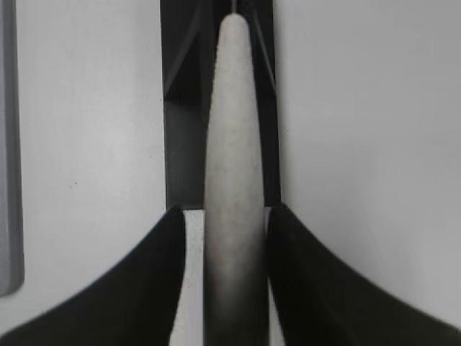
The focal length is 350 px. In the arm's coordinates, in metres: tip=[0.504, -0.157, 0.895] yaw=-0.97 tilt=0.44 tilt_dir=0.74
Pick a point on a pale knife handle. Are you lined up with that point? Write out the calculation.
Pale knife handle: pixel (232, 180)
Where the gripper would land: (228, 234)
Offset right in the image ≈ 0.002 m
Offset up in the image ≈ 0.019 m
Image right, in the arm's axes = (cos(yaw), sin(yaw)) = (cos(-0.97), sin(-0.97)) = (0.565, -0.825)
Image up, in the arm's axes = (-sin(yaw), cos(yaw)) = (0.825, 0.565)
Move = offset right × image right + offset up × image up = 0.002 × (0.565, -0.825) + 0.019 × (0.825, 0.565) = (0.017, 0.009) m
Goal = tip + move = (0.504, -0.157) + (0.017, 0.009) = (0.521, -0.148) m
Distance to move = √(0.017² + 0.009²) = 0.019 m
Lined up (within 0.02 m)? 0.019 < 0.02, so yes
